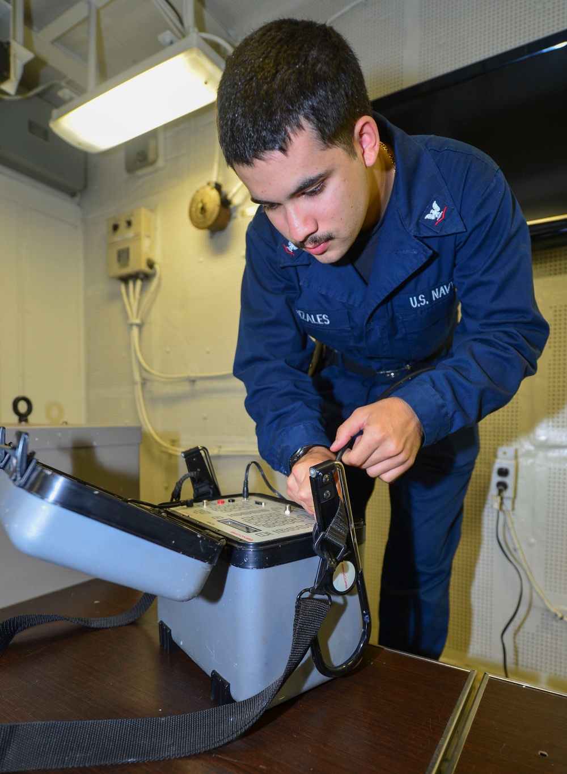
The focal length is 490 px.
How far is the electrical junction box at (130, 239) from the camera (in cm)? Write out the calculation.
Endpoints: (130, 210), (130, 277)
Actual size: about 30.2 cm
Size in the image = 277 - 210 = 67 px
Distance from the camera = focal length * actual size / size in the image = 490 * 30.2 / 67 = 220.9 cm
